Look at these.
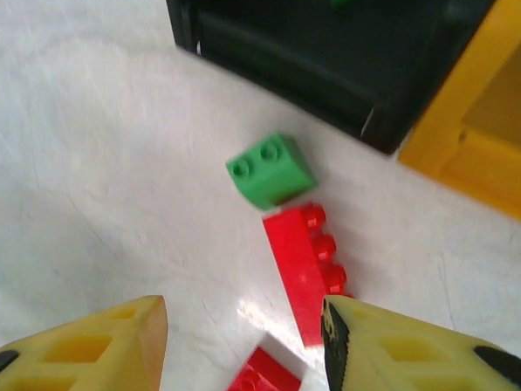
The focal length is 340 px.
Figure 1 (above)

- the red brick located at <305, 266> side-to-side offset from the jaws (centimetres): 2.9 right
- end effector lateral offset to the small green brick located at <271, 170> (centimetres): 1.4 right
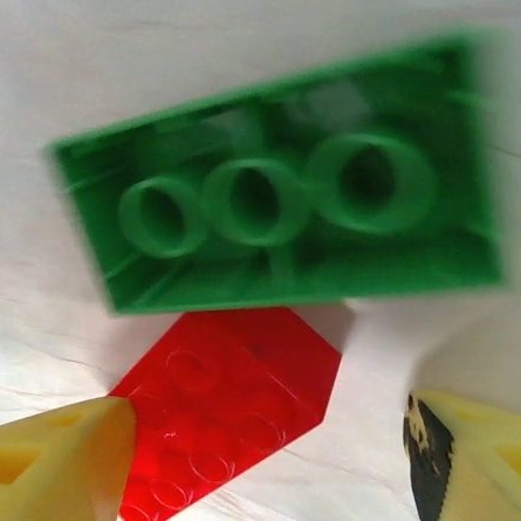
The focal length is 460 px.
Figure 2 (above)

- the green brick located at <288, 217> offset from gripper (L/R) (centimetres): 0.3 right
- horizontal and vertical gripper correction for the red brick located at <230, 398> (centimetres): 0.7 left, then 0.5 up
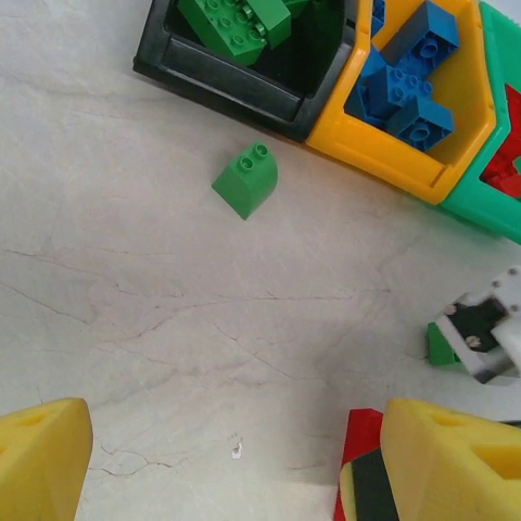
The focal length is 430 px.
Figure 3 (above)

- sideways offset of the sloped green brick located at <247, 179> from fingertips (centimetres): 0.8 right
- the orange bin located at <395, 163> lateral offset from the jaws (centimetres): 11.6 right
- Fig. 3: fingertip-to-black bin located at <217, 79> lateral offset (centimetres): 1.0 left
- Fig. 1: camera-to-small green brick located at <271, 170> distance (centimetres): 16.2
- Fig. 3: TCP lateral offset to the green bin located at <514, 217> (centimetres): 22.7 right
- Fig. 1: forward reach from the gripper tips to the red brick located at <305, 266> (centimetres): 5.6
